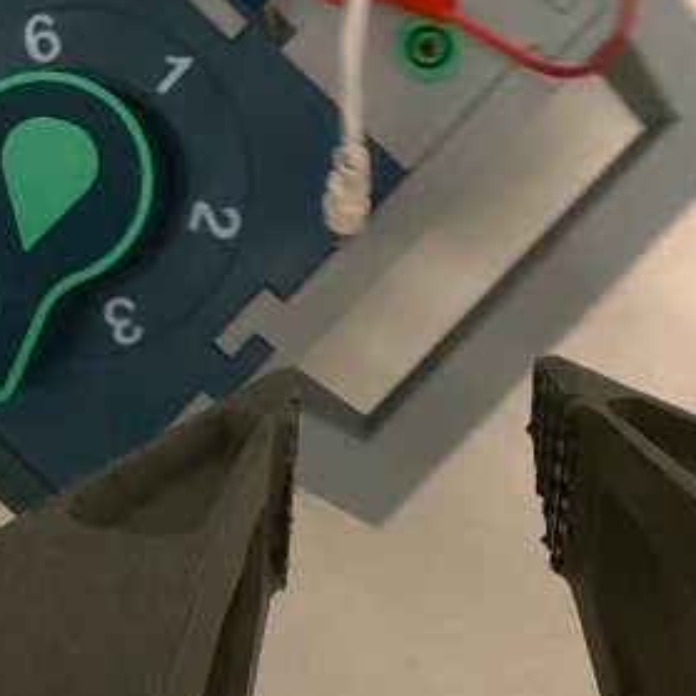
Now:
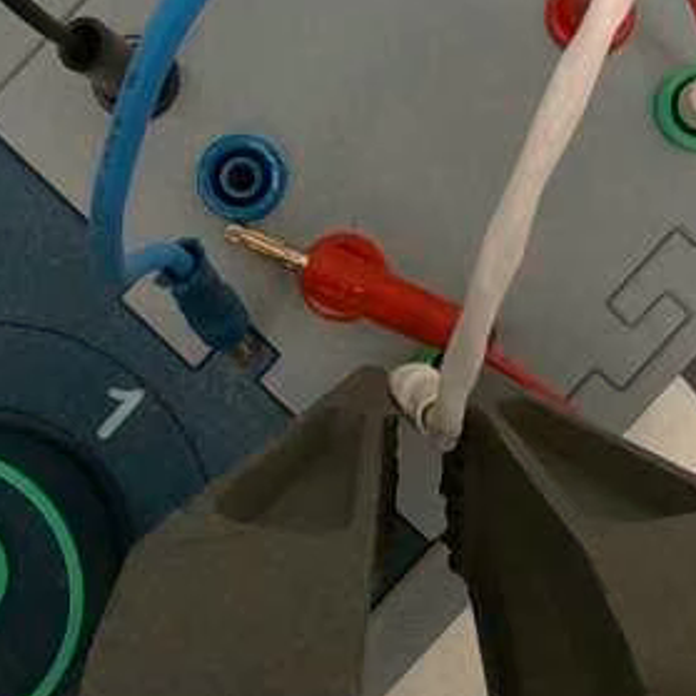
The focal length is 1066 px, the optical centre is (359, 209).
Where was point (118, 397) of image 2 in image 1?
[173, 62]
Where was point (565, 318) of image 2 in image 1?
[511, 3]
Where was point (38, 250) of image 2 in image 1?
out of view
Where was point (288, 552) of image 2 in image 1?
on the gripper
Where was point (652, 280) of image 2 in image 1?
out of view
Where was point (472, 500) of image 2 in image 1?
on the gripper
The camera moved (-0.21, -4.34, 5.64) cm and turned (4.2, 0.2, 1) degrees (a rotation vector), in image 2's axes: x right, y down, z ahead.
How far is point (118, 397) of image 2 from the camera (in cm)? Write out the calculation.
In image 1: (173, 62)
Lens distortion: small
Corrected for the turn = (173, 62) rotated by (-4.2, -0.2, -1) degrees = (169, 144)
Shift in y = 144 - 397 = -253 px
Pixels from centre = 144 - 209 = -65 px
Depth = (focal length * move down - pixels from centre * move ahead) / shift = (1066 * (-4.34) - (-65) * 5.64) / (-253) = (-4626.44 - (-366.6)) / (-253) = -4259.84 / (-253) = 16.8 cm
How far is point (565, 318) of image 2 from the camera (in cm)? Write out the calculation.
In image 1: (511, 3)
Lens distortion: small
Corrected for the turn = (511, 3) rotated by (-4.2, -0.2, -1) degrees = (503, 81)
Shift in y = 81 - 318 = -237 px
Pixels from centre = 81 - 209 = -128 px
Depth = (focal length * move down - pixels from centre * move ahead) / shift = (1066 * (-4.34) - (-128) * 5.64) / (-237) = (-4626.44 - (-721.92)) / (-237) = -3904.52 / (-237) = 16.5 cm
